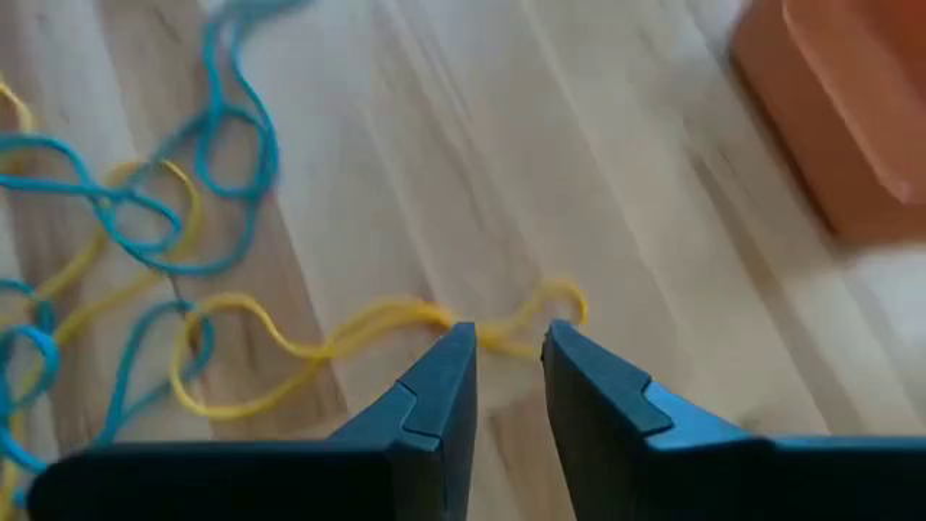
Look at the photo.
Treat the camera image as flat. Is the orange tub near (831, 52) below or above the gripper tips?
above
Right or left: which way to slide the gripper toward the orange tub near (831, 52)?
right
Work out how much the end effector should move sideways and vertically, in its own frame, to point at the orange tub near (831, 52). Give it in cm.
right: 17.6cm; up: 7.2cm
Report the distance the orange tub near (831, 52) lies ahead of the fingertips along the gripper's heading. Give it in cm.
around 16.9cm
